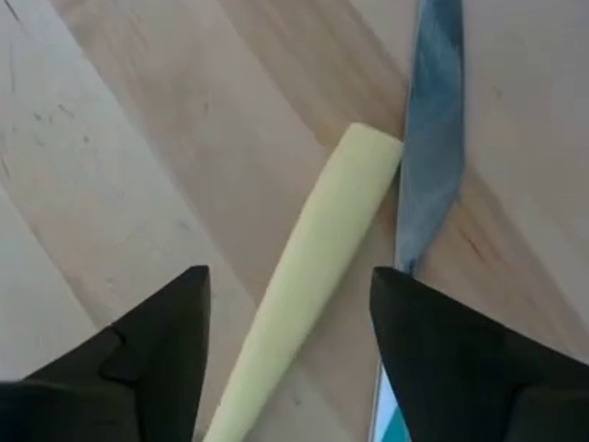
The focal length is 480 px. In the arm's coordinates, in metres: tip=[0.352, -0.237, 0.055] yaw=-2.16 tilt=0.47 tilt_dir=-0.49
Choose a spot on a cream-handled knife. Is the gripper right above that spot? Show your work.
Cream-handled knife: at (307, 280)
Spot straight below the gripper: (289, 280)
Gap right in the image ≈ 0.005 m
Gap up in the image ≈ 0.000 m
Image right, in the arm's axes = (cos(yaw), sin(yaw)) = (cos(-2.16), sin(-2.16)) = (-0.556, -0.831)
Image up, in the arm's axes = (-sin(yaw), cos(yaw)) = (0.831, -0.556)
Move = gap right × image right + gap up × image up = 0.005 × (-0.556, -0.831) + 0.000 × (0.831, -0.556) = (-0.003, -0.004) m
Goal = tip + move = (0.352, -0.237) + (-0.003, -0.004) = (0.349, -0.241) m
Distance to move = √((-0.003)² + (-0.004)²) = 0.005 m
Lined up (within 0.02 m)? 0.005 < 0.02, so yes
